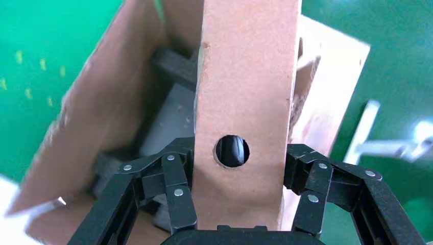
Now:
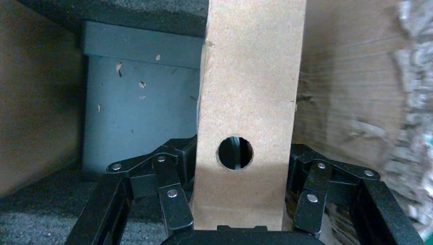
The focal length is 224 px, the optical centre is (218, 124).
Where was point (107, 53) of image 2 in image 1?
[179, 99]
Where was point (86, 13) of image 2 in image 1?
[180, 81]
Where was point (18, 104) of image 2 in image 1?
[134, 110]
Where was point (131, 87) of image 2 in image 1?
[184, 119]
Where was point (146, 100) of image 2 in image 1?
[188, 127]
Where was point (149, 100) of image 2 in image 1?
[190, 128]
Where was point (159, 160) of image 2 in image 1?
on the gripper
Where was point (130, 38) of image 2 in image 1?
[193, 96]
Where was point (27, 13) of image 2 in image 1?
[155, 74]
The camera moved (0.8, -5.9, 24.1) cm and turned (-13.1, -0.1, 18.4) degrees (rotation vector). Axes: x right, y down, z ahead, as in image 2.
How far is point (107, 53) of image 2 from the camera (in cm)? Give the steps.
Match in image 1: (179, 99)
Lens distortion: small
Corrected for the turn = (179, 99) rotated by (13.1, 0.1, -18.4) degrees = (163, 60)
Disparity in x = 163 - 107 = 56 px
Pixels from centre = 163 - 218 = -55 px
Depth = (focal length × move right - pixels from centre × move ahead) / disparity = (224 × 0.8 - (-55) × 24.1) / 56 = (179.2 - (-1325.5)) / 56 = 1504.7 / 56 = 26.9 cm
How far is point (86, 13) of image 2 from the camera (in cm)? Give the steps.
Match in image 1: (180, 81)
Lens distortion: small
Corrected for the turn = (180, 81) rotated by (13.1, 0.1, -18.4) degrees = (157, 41)
Disparity in x = 157 - 86 = 71 px
Pixels from centre = 157 - 218 = -61 px
Depth = (focal length × move right - pixels from centre × move ahead) / disparity = (224 × 0.8 - (-61) × 24.1) / 71 = (179.2 - (-1470.1)) / 71 = 1649.3 / 71 = 23.2 cm
